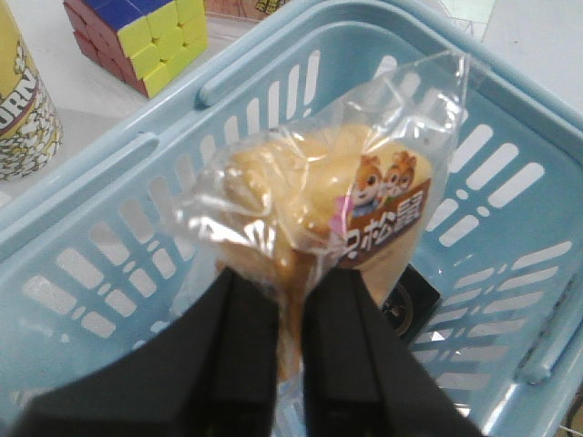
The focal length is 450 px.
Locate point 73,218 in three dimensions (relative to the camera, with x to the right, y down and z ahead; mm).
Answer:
(-105, 10, 216)

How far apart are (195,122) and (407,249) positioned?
142mm

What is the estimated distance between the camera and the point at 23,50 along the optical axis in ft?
1.03

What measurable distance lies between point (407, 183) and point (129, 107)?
37.2 centimetres

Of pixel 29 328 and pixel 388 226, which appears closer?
pixel 388 226

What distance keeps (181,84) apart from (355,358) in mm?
187

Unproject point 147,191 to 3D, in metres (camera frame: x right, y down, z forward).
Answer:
(-0.079, -0.004, 0.243)

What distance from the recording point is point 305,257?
0.10 m

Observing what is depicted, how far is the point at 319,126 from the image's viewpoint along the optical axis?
0.14 meters

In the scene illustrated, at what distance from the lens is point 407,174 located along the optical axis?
12.9 centimetres

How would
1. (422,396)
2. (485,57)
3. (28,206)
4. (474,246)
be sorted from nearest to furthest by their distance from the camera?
(422,396) → (28,206) → (485,57) → (474,246)

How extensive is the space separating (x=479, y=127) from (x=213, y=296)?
0.24 metres

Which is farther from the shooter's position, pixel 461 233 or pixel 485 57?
pixel 461 233

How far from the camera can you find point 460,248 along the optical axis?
0.37m

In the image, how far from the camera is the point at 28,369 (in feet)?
0.71

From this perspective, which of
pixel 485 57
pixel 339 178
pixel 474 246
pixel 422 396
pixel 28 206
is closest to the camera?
pixel 422 396

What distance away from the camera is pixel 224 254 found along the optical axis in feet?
0.35

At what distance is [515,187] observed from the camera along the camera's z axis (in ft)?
1.00

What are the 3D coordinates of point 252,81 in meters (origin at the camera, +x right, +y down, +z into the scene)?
(-0.023, -0.068, 0.259)

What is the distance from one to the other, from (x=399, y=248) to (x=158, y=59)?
0.35 metres

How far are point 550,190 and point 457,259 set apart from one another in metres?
0.12

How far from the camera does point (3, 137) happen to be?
34.0 cm

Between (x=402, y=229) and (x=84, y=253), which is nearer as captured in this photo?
(x=402, y=229)
